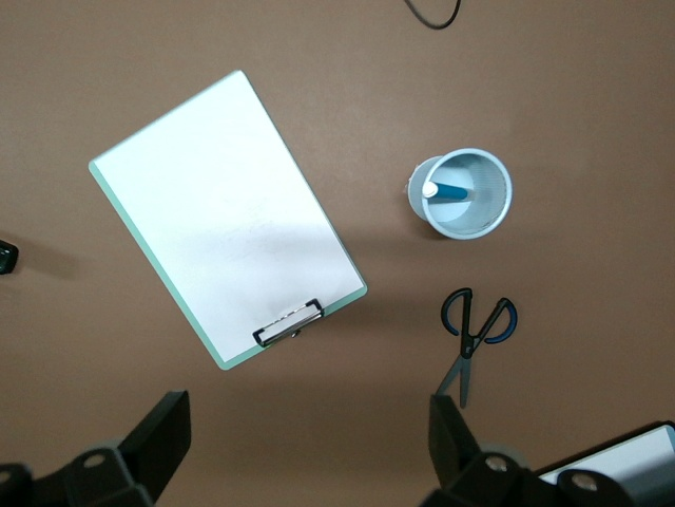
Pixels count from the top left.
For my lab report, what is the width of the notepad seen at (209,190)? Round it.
22 centimetres
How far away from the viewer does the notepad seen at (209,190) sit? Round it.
50 centimetres
